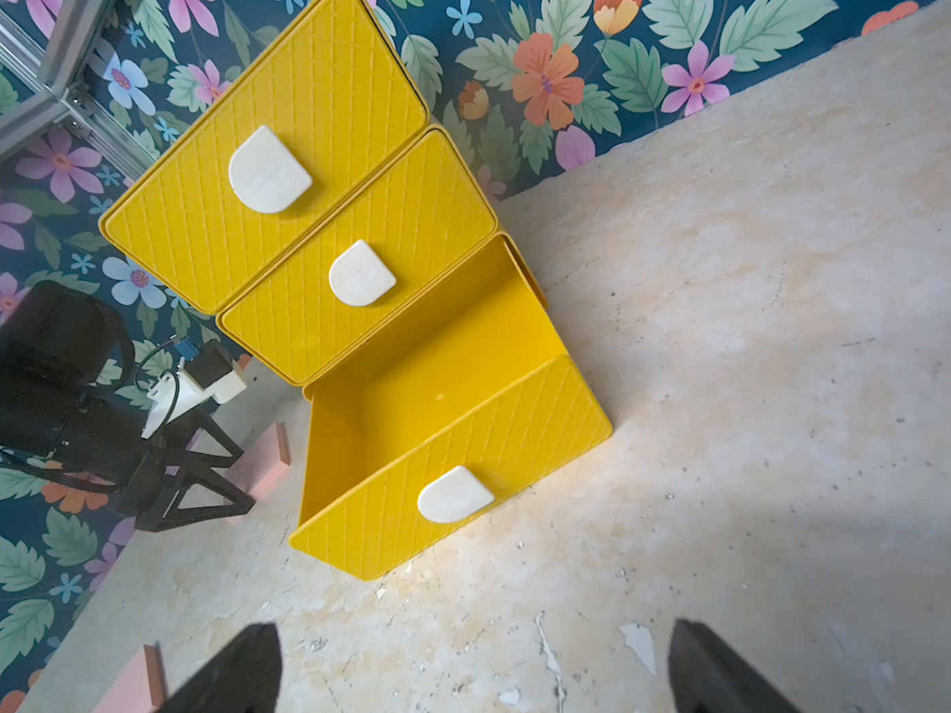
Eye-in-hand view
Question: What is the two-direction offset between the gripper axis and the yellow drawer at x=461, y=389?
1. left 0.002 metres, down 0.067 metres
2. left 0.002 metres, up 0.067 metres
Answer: 1.

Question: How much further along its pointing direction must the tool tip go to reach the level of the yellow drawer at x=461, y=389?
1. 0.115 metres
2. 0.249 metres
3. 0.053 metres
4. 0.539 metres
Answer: 2.

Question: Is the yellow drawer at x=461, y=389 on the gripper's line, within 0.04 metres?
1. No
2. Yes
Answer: 1.

